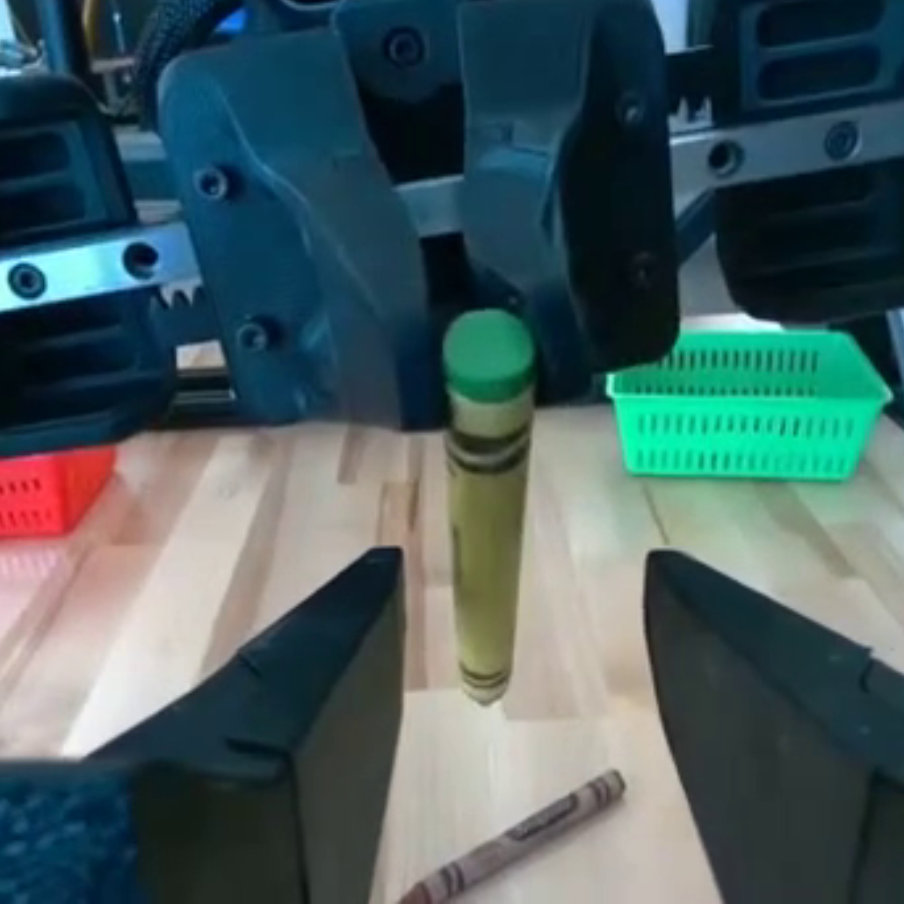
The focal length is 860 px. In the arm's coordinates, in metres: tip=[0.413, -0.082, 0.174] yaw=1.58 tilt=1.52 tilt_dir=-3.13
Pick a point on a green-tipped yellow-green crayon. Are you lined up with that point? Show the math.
Green-tipped yellow-green crayon: at (486, 341)
Spot straight below the gripper: (529, 586)
Gap right in the image ≈ -0.005 m
Gap up in the image ≈ -0.023 m (measured in the arm's xy plane; from this camera angle, the point appears above the landing spot)
Image right, in the arm's axes = (cos(yaw), sin(yaw)) = (cos(1.58), sin(1.58)) = (-0.009, 1.000)
Image up, in the arm's axes = (-sin(yaw), cos(yaw)) = (-1.000, -0.009)
Move = gap right × image right + gap up × image up = -0.005 × (-0.009, 1.000) + (-0.023) × (-1.000, -0.009) = (0.023, -0.005) m
New position = tip + move = (0.413, -0.082) + (0.023, -0.005) = (0.436, -0.087) m
Length of the move = √(0.023² + (-0.005)²) = 0.024 m
Lined up (within 0.02 m)? 0.024 ≥ 0.02, so no
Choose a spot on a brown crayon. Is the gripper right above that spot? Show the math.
Brown crayon: at (596, 794)
Spot straight below the gripper: (529, 586)
Gap right in the image ≈ 0.035 m
Gap up in the image ≈ 0.134 m (measured in the arm's xy plane; from this camera angle, the point appears below the landing spot)
Image right, in the arm's axes = (cos(yaw), sin(yaw)) = (cos(1.58), sin(1.58)) = (-0.009, 1.000)
Image up, in the arm's axes = (-sin(yaw), cos(yaw)) = (-1.000, -0.009)
Move = gap right × image right + gap up × image up = 0.035 × (-0.009, 1.000) + 0.134 × (-1.000, -0.009) = (-0.134, 0.034) m
New position = tip + move = (0.413, -0.082) + (-0.134, 0.034) = (0.279, -0.048) m
Length of the move = √((-0.134)² + 0.034²) = 0.138 m
Lined up (within 0.02 m)? 0.138 ≥ 0.02, so no
